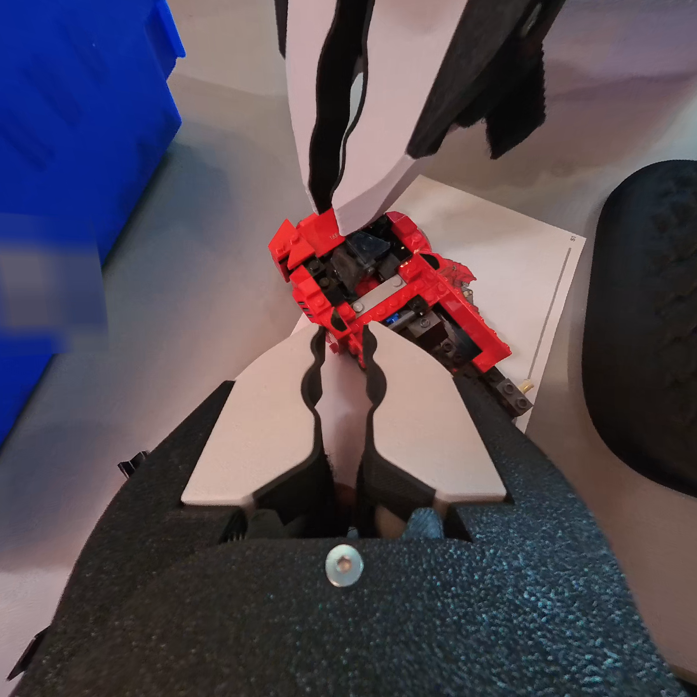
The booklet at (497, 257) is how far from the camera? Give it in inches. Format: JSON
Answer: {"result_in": 7.1}
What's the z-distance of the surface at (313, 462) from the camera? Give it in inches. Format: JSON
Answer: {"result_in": 2.8}
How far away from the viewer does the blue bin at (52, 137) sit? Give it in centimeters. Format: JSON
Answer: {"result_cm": 12.4}
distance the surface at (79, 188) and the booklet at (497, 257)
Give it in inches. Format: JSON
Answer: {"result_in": 8.4}
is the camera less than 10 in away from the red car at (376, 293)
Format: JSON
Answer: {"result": true}
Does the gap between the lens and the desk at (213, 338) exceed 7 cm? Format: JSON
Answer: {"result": true}
